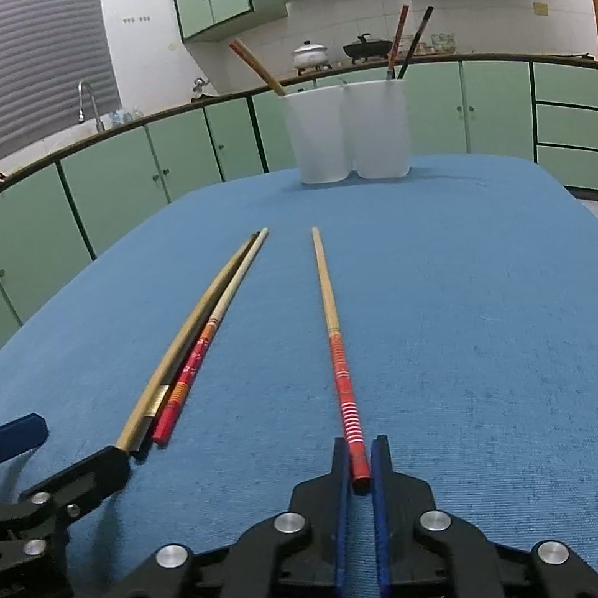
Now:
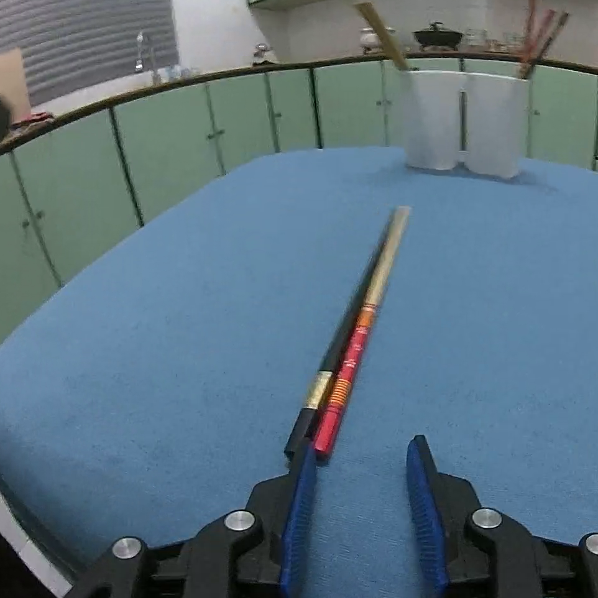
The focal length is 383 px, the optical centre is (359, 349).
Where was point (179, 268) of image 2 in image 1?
[95, 309]
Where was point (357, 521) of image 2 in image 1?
[166, 485]
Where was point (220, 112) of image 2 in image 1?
[162, 152]
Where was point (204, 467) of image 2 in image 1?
[83, 456]
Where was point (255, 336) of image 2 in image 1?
[133, 357]
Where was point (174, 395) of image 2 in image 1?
[74, 409]
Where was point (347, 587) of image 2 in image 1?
[152, 534]
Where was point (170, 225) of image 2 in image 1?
[97, 272]
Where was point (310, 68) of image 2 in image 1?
[247, 97]
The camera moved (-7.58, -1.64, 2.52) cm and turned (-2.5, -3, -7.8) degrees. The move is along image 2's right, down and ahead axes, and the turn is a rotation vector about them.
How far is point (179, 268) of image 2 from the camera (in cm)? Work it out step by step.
Match in image 1: (95, 309)
Lens distortion: too large to triangulate
Depth ≈ 26.6 cm
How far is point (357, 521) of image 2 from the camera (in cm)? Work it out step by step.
Match in image 1: (166, 485)
Lens distortion: too large to triangulate
Depth ≈ 11.3 cm
